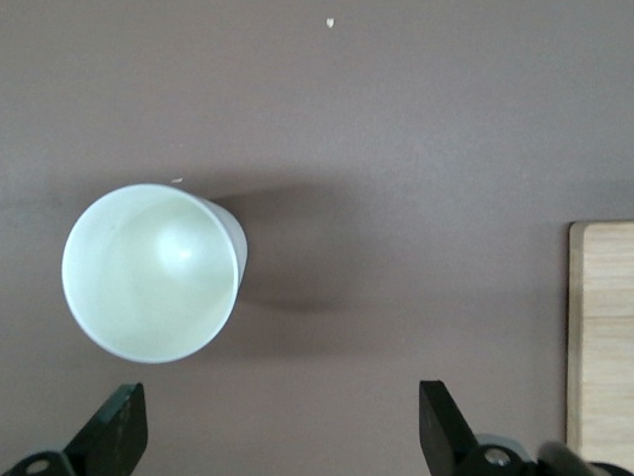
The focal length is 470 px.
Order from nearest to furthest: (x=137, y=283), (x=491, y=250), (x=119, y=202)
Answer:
(x=119, y=202), (x=137, y=283), (x=491, y=250)

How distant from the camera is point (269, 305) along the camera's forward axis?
27.9 cm

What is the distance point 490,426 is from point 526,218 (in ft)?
0.41

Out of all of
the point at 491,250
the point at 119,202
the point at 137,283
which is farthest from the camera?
the point at 491,250

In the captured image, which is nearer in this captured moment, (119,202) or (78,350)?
(119,202)

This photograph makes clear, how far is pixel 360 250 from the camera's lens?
27.4cm

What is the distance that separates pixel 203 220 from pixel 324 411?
0.14m

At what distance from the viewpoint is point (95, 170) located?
10.72 inches

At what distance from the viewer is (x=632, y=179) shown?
26.5 cm

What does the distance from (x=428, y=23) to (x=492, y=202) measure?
10.8cm

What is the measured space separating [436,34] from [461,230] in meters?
0.11

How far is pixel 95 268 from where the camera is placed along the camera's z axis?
0.22m

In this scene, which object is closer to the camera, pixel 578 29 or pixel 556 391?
pixel 578 29

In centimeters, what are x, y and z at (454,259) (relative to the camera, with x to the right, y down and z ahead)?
(8.0, 1.2, 27.3)

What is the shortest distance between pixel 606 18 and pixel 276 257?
0.23 m

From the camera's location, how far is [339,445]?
28.7 cm

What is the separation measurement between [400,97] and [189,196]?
0.451ft

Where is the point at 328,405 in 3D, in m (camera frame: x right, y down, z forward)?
(0.007, 0.101, 0.285)

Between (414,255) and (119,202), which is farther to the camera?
(414,255)

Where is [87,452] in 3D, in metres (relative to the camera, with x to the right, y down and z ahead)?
(-0.057, 0.053, 0.115)

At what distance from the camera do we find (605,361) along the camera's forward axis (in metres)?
0.26

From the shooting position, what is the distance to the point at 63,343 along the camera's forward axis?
28.5 cm

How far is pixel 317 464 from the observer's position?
0.29 meters
